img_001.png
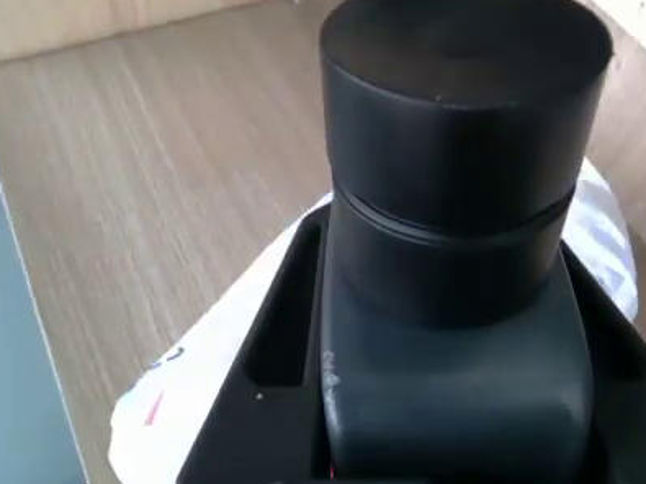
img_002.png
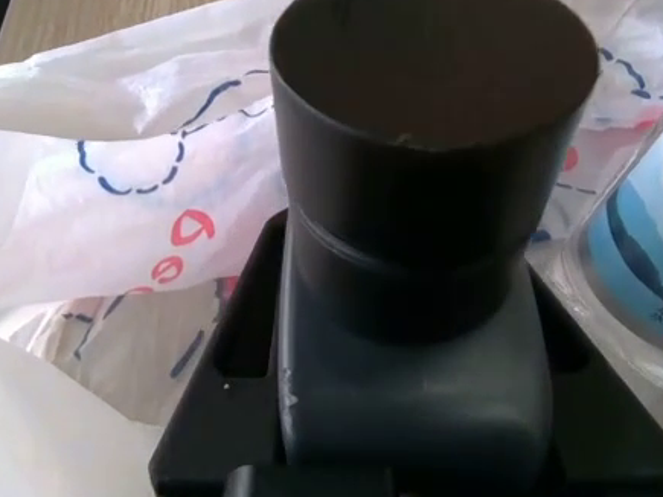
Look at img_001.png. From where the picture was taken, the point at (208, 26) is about 581mm away.
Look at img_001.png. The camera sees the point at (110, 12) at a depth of 571mm.
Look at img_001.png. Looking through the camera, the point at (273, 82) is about 544mm away.
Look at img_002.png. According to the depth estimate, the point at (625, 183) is 126mm from the camera.
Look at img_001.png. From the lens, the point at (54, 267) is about 427mm away.
